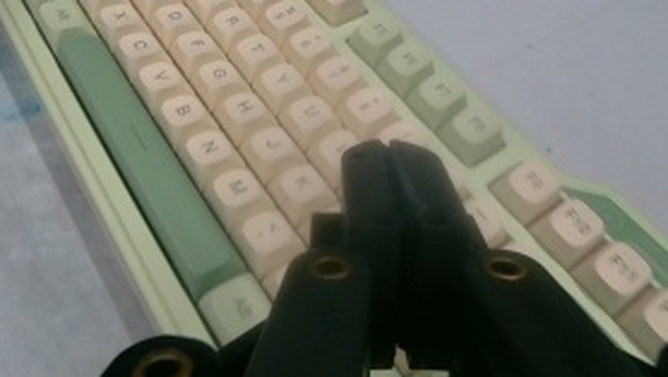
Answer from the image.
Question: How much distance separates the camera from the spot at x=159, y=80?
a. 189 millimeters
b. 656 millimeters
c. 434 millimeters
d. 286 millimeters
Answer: a.

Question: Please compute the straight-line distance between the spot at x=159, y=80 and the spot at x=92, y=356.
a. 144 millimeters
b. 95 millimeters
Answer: b.

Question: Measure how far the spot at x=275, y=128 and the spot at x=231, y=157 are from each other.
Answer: 19 millimeters

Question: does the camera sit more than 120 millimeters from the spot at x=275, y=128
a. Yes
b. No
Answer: a.

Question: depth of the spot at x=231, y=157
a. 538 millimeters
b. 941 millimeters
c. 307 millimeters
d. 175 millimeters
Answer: d.

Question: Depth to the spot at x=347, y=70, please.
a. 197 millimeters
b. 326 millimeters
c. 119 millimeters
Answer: a.

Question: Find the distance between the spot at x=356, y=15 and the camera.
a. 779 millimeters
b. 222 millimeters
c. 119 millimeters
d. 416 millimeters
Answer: b.

